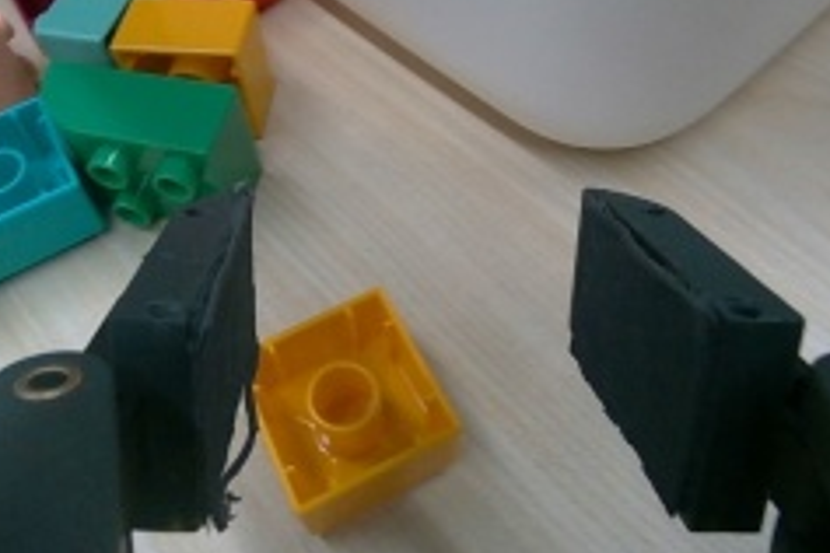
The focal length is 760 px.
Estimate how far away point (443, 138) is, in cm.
19.4
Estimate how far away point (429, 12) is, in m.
0.177
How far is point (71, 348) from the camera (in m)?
0.170
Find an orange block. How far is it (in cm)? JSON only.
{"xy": [358, 418], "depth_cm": 14.1}
